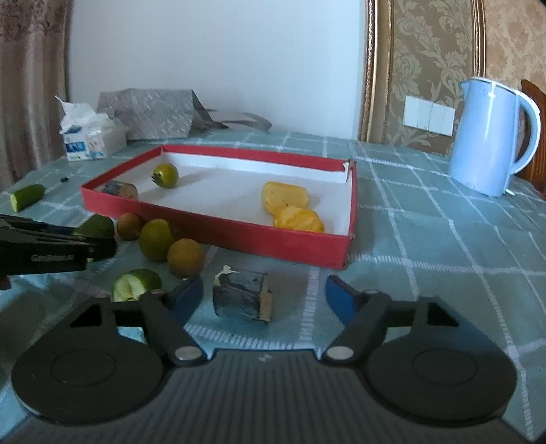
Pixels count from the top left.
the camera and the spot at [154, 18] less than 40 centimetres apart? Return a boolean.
false
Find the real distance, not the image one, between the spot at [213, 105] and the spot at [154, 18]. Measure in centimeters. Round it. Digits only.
45
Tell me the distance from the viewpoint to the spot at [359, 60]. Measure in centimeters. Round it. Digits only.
66
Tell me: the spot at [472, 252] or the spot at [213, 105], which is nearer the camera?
spot at [472, 252]
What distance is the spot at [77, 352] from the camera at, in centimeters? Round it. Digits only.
5
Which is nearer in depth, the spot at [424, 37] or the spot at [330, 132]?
spot at [424, 37]
